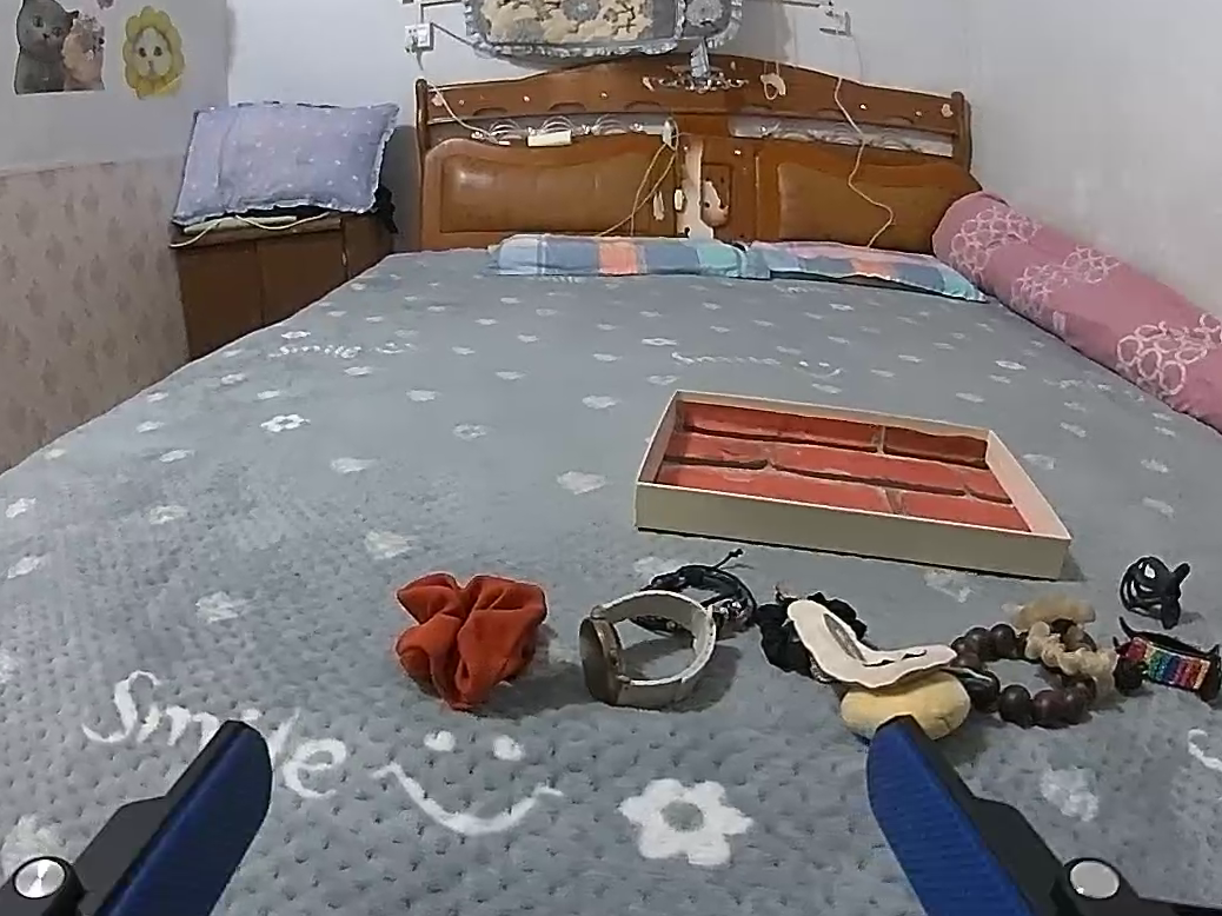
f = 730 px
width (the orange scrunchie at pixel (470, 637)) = 2.6 inches.
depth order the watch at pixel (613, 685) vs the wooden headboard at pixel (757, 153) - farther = The wooden headboard.
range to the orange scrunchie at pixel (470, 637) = 13.2 inches.
